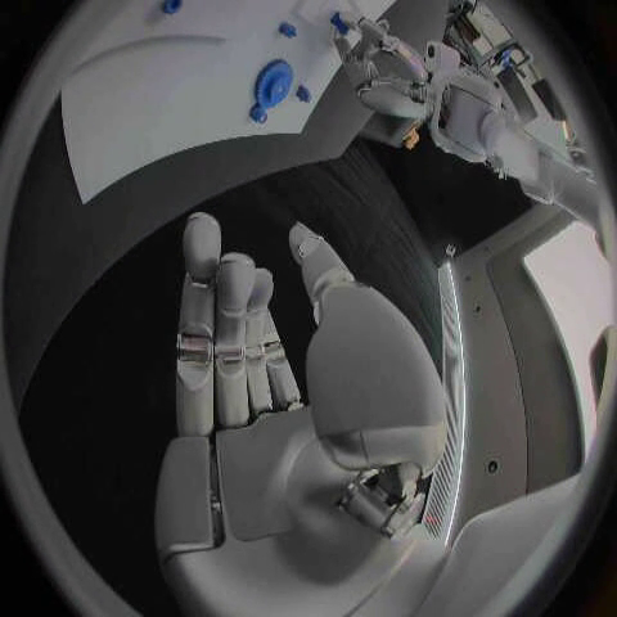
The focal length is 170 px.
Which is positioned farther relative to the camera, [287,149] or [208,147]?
[287,149]

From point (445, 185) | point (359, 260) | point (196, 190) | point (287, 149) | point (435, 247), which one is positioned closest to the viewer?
point (196, 190)

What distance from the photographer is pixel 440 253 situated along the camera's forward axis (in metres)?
2.29

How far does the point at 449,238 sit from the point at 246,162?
122.35 inches

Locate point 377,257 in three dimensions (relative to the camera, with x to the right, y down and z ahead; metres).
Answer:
(0.619, -0.338, 1.353)

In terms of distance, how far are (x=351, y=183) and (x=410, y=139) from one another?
892 millimetres

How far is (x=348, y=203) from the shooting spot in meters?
1.35

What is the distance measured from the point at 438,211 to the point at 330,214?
7.035 feet

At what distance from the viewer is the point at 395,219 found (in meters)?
1.77

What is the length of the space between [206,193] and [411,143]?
2.20 metres

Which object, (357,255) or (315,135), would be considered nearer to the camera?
(315,135)

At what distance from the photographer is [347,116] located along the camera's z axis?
389 millimetres

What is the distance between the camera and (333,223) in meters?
1.19

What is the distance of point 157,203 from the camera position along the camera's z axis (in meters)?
0.17

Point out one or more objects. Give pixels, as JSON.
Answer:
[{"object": "board", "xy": [143, 117]}]

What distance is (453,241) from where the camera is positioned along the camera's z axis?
207.4 centimetres

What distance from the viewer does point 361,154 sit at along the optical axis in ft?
6.00

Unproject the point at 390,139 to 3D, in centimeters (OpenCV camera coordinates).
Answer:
(65.7, -102.3, 98.1)
